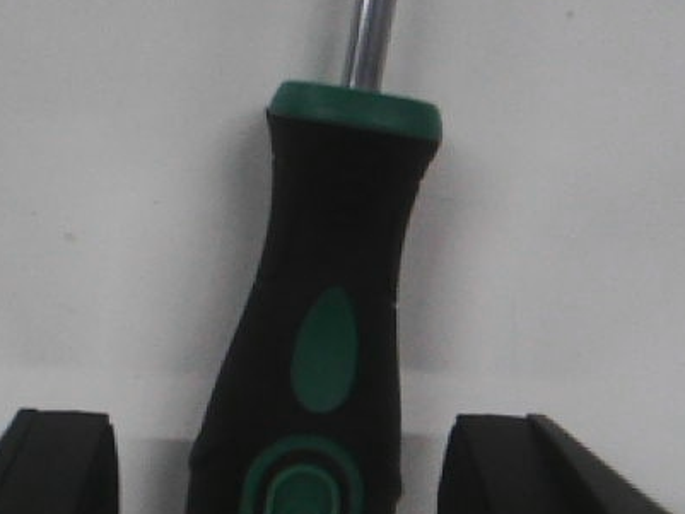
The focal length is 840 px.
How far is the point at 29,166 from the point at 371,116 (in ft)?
0.175

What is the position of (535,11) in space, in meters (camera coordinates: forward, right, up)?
(0.134, 0.030, 0.038)

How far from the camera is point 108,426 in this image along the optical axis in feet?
0.351

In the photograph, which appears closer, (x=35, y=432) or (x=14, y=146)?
(x=35, y=432)

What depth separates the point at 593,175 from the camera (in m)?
0.138

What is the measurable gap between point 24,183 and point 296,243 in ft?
0.145

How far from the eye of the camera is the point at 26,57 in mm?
125

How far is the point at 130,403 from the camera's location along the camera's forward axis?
0.133 m

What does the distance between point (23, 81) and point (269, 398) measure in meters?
0.060

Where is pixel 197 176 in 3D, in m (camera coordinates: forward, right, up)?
(0.129, -0.022, 0.012)

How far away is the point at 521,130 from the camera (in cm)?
13.6

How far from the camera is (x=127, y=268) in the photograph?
131mm

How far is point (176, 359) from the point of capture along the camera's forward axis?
0.437 ft

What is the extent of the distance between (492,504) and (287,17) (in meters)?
0.075

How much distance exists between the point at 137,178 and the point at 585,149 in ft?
0.233

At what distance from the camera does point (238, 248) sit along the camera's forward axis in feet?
0.433

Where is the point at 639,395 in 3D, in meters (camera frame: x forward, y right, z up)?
(0.145, 0.049, -0.023)

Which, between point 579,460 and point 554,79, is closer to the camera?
point 579,460

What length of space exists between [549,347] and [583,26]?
5.1 cm

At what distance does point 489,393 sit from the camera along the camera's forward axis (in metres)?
0.141
